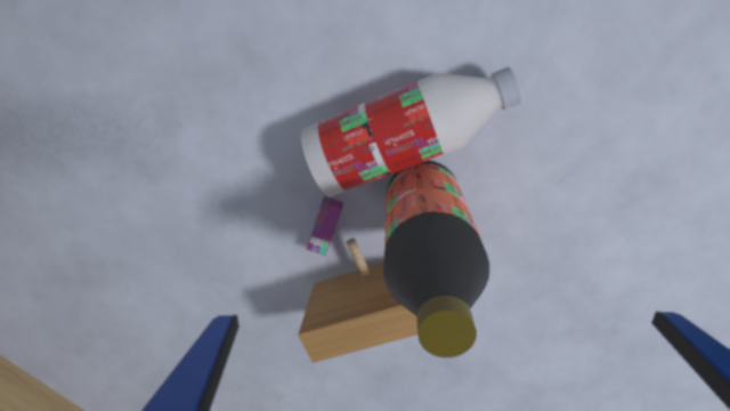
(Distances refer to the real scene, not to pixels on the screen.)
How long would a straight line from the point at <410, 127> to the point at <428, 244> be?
10.5cm

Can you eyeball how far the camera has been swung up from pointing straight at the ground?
23 degrees

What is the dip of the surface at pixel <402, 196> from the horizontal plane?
90 degrees

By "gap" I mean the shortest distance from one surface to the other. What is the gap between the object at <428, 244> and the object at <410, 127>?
0.6cm

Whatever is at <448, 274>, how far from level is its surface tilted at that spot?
62 degrees

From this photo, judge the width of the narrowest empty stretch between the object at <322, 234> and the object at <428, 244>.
4.1cm

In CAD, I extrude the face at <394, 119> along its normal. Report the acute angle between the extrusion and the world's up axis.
30 degrees

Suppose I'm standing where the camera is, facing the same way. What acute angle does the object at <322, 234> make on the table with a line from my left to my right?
71 degrees

